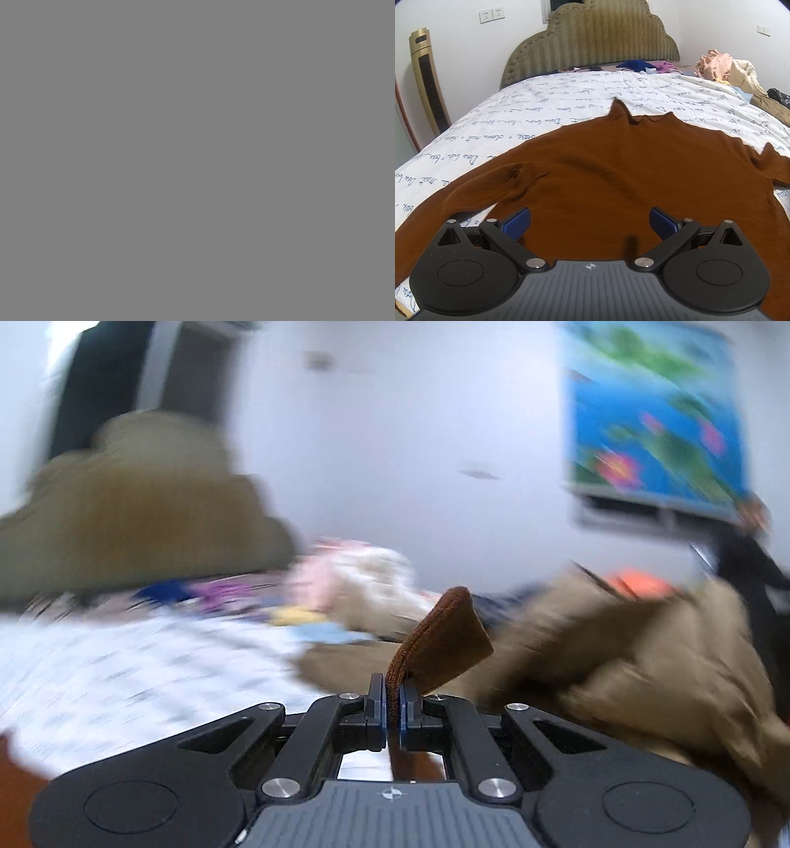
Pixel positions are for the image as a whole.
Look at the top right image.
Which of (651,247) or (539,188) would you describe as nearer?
(651,247)

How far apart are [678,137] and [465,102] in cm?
126.0

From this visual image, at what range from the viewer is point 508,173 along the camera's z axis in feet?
0.806

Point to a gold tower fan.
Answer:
(427, 81)

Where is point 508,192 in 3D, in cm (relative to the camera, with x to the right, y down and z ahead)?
(-10.5, 3.5, 21.9)

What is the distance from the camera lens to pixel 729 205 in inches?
7.39

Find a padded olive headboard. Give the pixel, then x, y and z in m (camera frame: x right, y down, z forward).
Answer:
[592,41], at (0.020, -0.985, 1.247)

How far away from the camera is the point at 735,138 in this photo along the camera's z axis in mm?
309

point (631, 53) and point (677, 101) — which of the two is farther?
point (631, 53)

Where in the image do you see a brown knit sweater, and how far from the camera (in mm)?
(617, 168), 252 mm

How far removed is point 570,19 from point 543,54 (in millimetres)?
358

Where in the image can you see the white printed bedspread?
(543, 111)

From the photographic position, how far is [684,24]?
163.8cm

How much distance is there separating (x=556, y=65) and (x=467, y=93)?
66.3 cm

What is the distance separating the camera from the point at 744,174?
0.226 metres

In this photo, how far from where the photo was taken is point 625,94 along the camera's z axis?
1.740ft

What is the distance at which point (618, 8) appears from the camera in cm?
118.1

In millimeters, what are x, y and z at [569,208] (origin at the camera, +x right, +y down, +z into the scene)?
(-24, 50, 206)

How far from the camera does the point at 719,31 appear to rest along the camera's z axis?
1.325 m

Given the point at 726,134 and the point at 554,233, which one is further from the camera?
the point at 726,134

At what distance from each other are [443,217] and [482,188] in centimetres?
7.2
